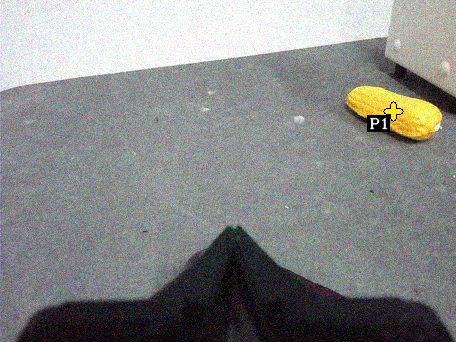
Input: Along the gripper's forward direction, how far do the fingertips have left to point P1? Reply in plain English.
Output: Point P1 is 27.7 cm ahead.
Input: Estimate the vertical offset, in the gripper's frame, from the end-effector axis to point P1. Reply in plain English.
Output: Around 0.3 cm up, I think.
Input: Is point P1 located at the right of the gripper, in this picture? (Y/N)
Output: Y
